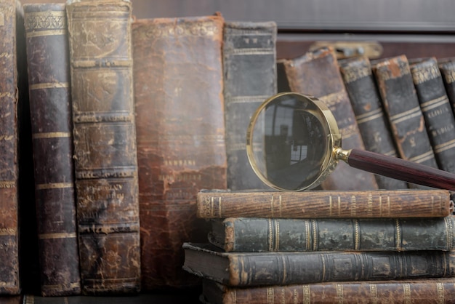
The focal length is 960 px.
> How far back from the lens is the magnifying glass lens?
Options: 807 millimetres | 2882 millimetres | 427 millimetres | 1525 millimetres
807 millimetres
> As seen in the photo, which lies farther from the camera: the brass lens rim or point (347, 5)?
Options: the brass lens rim | point (347, 5)
point (347, 5)
> How far is the old book at (51, 148) from where the picture was taken?
Options: 822 millimetres | 424 millimetres
822 millimetres
> From the camera, how far is point (17, 246)?
Options: 545 millimetres | 1218 millimetres | 815 millimetres
815 millimetres
